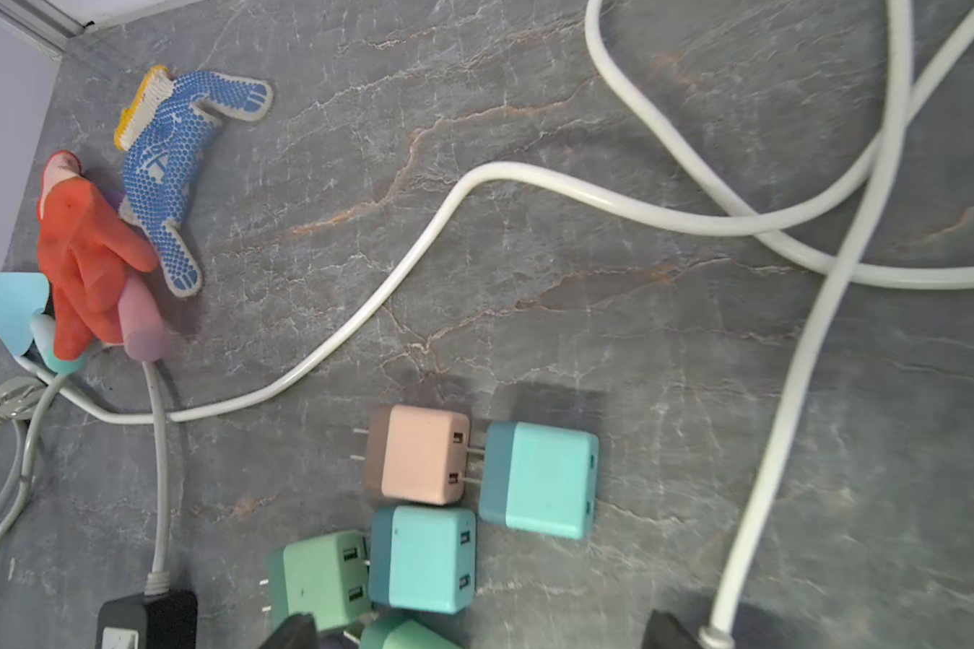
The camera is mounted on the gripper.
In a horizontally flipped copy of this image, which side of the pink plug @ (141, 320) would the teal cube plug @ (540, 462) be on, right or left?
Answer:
left
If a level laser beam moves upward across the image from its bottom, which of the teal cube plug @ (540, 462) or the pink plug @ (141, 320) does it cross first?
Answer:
the teal cube plug
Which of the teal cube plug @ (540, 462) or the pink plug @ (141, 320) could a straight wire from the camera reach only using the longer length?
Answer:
the pink plug
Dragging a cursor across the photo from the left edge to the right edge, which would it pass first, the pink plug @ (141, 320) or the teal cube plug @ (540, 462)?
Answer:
the pink plug
